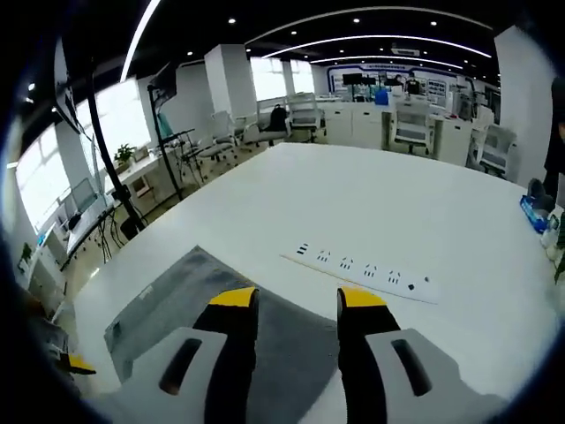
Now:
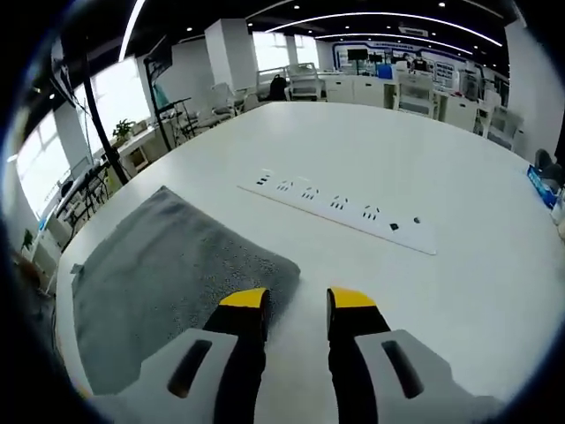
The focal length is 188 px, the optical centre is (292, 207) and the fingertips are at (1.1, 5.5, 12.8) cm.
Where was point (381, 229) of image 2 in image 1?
[401, 289]
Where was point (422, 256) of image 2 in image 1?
[428, 306]
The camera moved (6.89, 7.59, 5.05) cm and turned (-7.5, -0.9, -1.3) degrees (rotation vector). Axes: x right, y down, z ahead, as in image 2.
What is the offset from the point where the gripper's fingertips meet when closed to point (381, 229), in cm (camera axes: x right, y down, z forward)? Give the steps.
Same point in image 1: (401, 289)
Lens distortion: too large to triangulate
Estimated depth ≈ 19.3 cm
Right of the camera ≈ 10.1 cm
Down from the camera ≈ 2.5 cm
From the fingertips = (right, down, depth) − fingertips = (10.1, 2.5, 19.3) − (1.1, 5.5, 12.8) = (9.0, -3.0, 6.5) cm
If I closed now, would that point be between the fingertips? no
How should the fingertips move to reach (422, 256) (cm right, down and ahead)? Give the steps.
Same point in image 1: (428, 306)
Lens distortion: too large to triangulate
Estimated depth ≈ 15.5 cm
Right of the camera ≈ 13.5 cm
Down from the camera ≈ 5.1 cm
From the fingertips = (right, down, depth) − fingertips = (13.5, 5.1, 15.5) − (1.1, 5.5, 12.8) = (12.4, -0.4, 2.7) cm
If I closed now, would that point be between the fingertips? no
